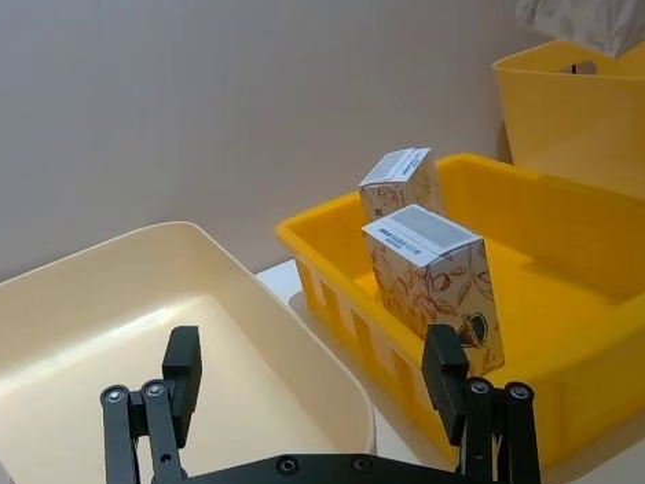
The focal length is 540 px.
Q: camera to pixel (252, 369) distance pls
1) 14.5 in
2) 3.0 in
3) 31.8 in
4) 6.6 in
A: 1)
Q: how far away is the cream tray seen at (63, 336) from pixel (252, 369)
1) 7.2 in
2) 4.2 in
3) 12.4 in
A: 1)
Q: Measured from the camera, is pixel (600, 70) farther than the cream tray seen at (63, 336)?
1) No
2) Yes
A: 2)
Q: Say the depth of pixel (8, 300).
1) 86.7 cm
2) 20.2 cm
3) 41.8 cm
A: 3)
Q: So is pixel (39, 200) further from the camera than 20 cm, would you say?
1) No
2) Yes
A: 2)
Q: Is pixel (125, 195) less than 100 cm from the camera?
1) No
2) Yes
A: 2)
